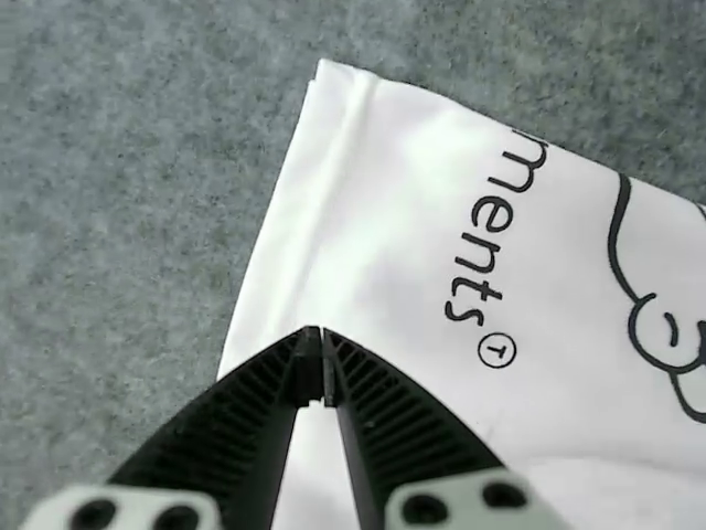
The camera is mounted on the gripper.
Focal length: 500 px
From the look of it, the point at 505,301 is 0.15 m from the camera.
The z-distance from the camera to the point at 268,140 is 0.16 m.
The point at 628,29 is at a depth of 0.15 m.
The real-world distance between the point at 226,28 and the point at 701,404 is approximately 0.18 m.
Measured from the camera, the point at 226,28 is 0.15 m away.
distance from the point at 268,140 to the point at 266,335 is roughly 0.06 m
